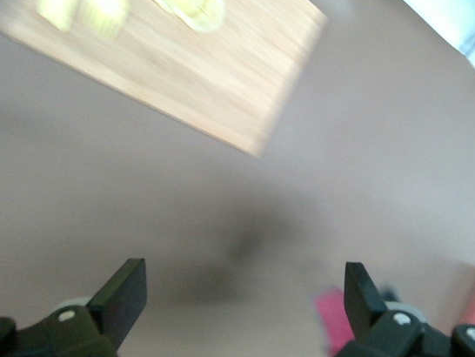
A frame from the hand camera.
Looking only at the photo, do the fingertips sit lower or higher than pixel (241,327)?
higher

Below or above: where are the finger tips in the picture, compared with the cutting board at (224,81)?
below

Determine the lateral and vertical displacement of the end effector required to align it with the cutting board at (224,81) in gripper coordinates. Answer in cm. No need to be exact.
5 cm to the left, 13 cm up

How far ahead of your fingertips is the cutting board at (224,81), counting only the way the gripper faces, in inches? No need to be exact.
13 in

